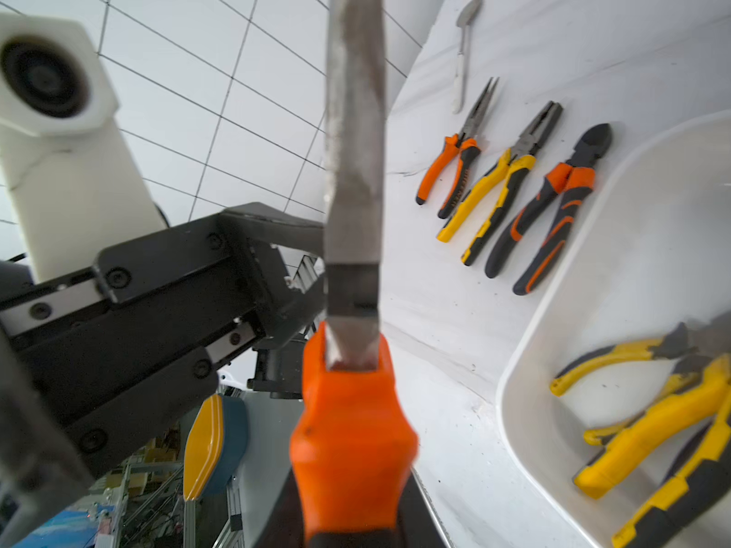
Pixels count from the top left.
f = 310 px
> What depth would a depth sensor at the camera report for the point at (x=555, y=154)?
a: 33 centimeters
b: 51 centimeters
a
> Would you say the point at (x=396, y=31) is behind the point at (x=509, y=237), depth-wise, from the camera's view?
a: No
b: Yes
b
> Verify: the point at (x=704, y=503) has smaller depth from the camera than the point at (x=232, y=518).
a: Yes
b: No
a
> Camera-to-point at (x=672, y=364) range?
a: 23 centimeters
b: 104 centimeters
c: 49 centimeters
a
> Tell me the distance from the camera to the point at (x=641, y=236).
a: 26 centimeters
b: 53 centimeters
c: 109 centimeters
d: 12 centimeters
a
